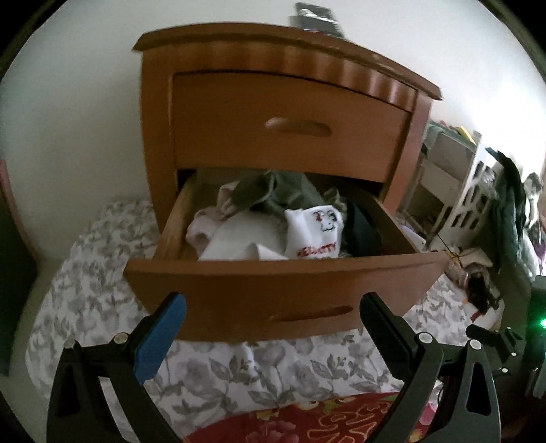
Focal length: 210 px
The dark garment at (361, 224) lies at a distance from pixel (145, 329) of about 294 millimeters.
Pixel (183, 345) lies at a distance from pixel (224, 294) of about 260 millimeters.
Pixel (332, 394) lies at a distance from pixel (278, 241) of about 305 millimeters.
Pixel (389, 118) lies at a distance from pixel (349, 111) of about 79 millimeters.
The z-distance from the camera to pixel (183, 345) is 336 millimeters.
Along the camera's viewing axis, the dark garment at (361, 224) is 291 millimeters out.
From the viewpoint of this photo, pixel (332, 394) is 289 millimeters away.
Between pixel (145, 329) and pixel (278, 241), the greater distance from the camera belongs to pixel (278, 241).
